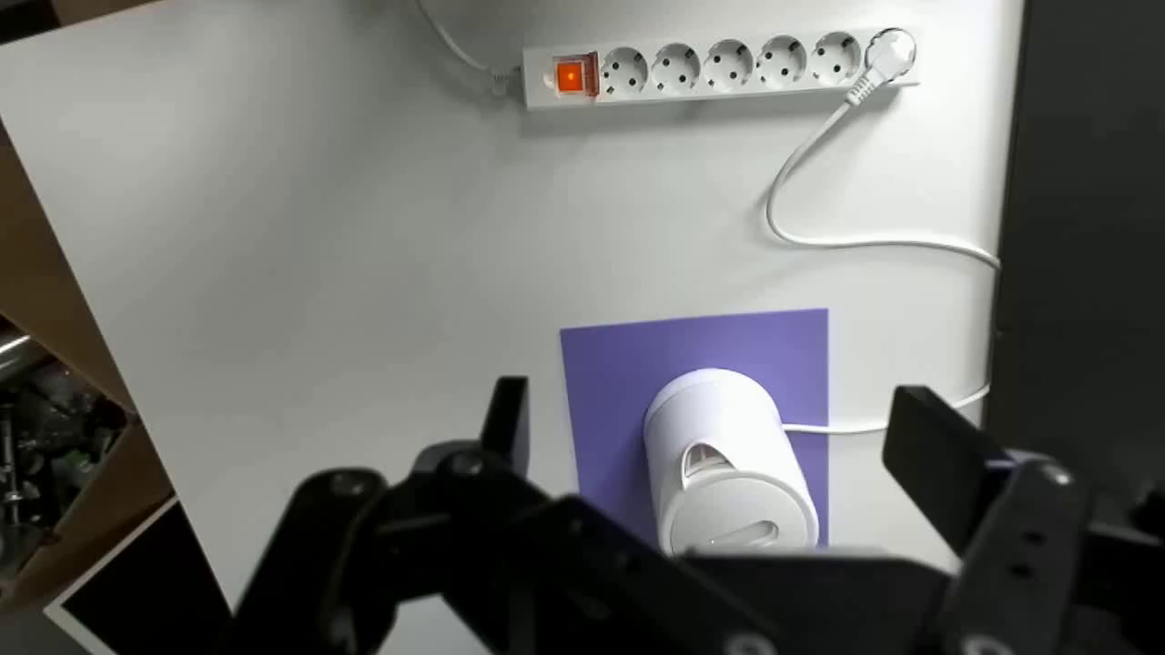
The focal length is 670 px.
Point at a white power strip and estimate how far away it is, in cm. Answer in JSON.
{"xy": [762, 65], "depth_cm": 55.0}
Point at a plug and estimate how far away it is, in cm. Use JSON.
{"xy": [892, 51], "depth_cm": 52.5}
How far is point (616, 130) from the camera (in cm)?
59.5
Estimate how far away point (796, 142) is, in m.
0.590
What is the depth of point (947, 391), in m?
0.654
